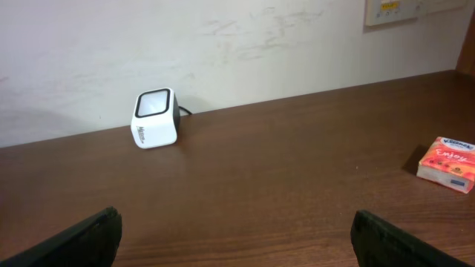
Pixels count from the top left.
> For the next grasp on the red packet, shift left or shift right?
right
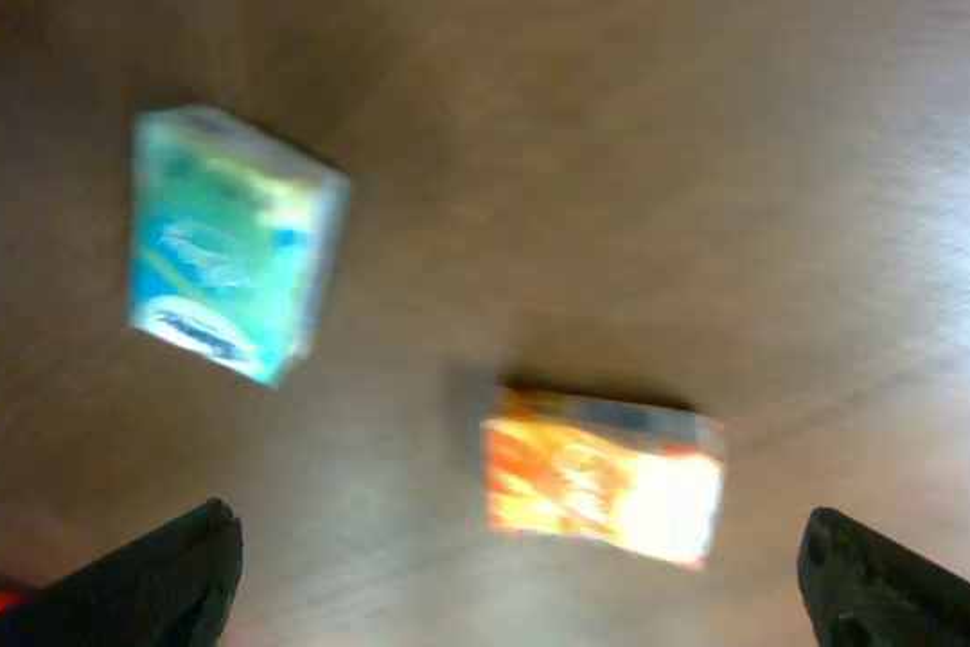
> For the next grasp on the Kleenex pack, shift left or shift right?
left
